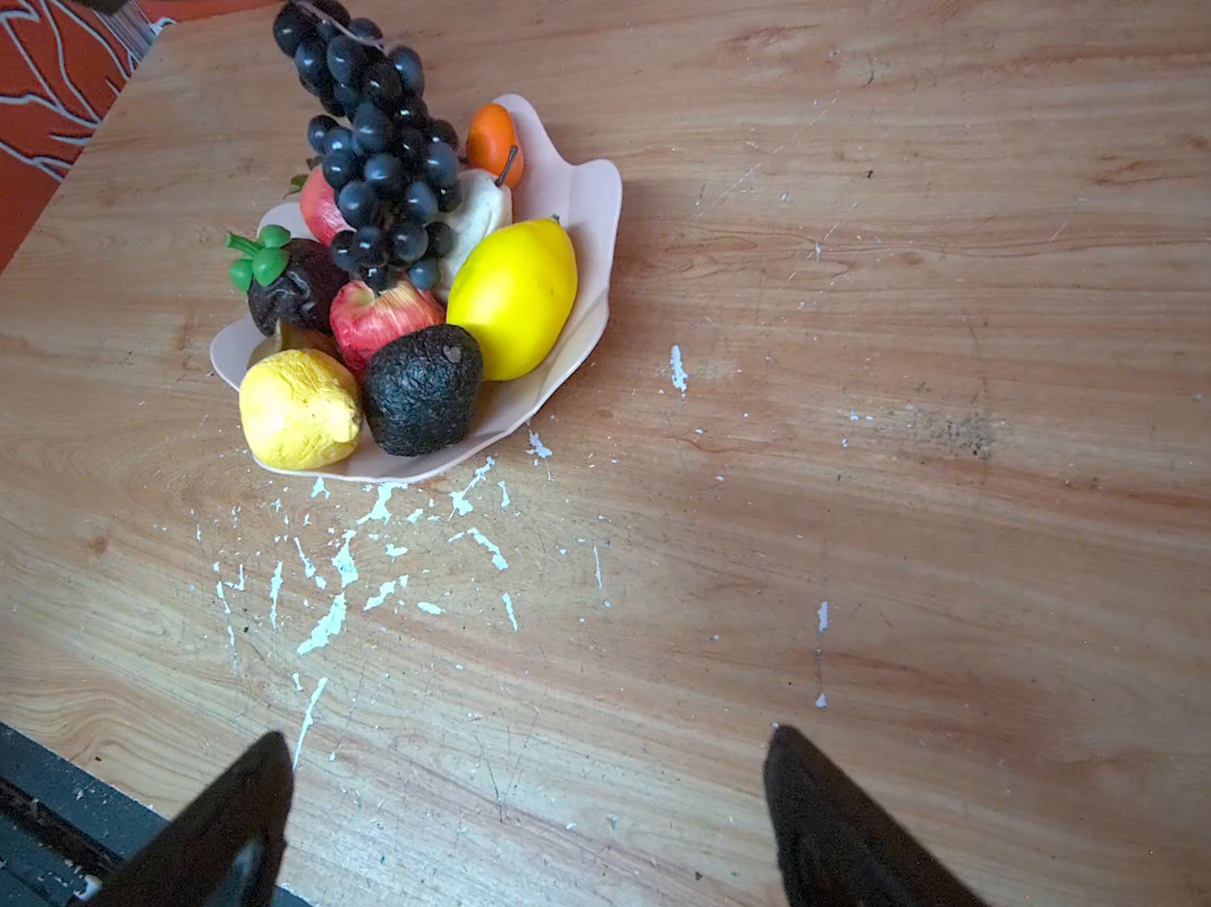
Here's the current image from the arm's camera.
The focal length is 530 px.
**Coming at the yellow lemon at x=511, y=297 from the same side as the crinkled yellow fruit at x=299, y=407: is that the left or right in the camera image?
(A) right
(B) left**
B

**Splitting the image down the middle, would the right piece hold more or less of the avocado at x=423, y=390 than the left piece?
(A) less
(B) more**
A

